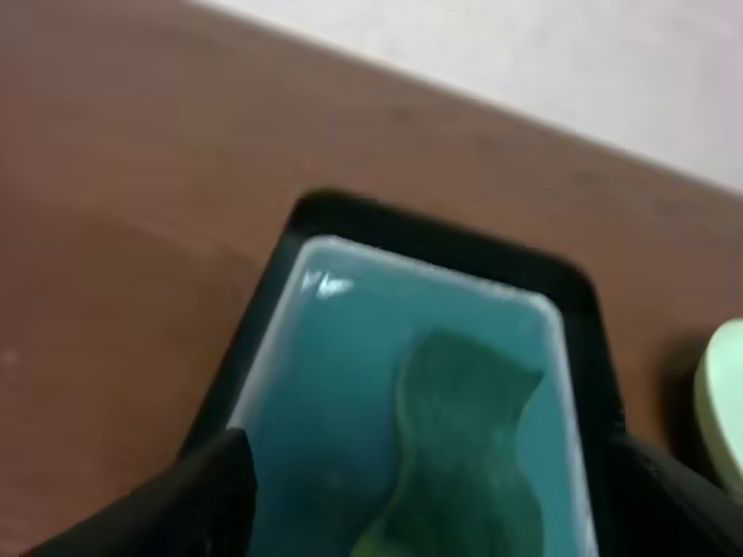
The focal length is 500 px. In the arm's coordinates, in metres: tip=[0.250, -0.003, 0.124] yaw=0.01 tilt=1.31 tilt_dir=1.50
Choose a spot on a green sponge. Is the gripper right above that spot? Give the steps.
Green sponge: at (463, 508)
Spot straight below the gripper: below the image
Error right in the image ≈ 0.047 m
Error up in the image ≈ 0.039 m
Image right, in the arm's axes = (cos(yaw), sin(yaw)) = (cos(0.01), sin(0.01)) = (1.000, 0.010)
Image up, in the arm's axes = (-sin(yaw), cos(yaw)) = (-0.010, 1.000)
Move = error right × image right + error up × image up = 0.047 × (1.000, 0.010) + 0.039 × (-0.010, 1.000) = (0.047, 0.039) m
Goal = tip + move = (0.250, -0.003) + (0.047, 0.039) = (0.297, 0.036) m
Distance to move = √(0.047² + 0.039²) = 0.061 m
Lined up (within 0.02 m)? 0.061 ≥ 0.02, so no
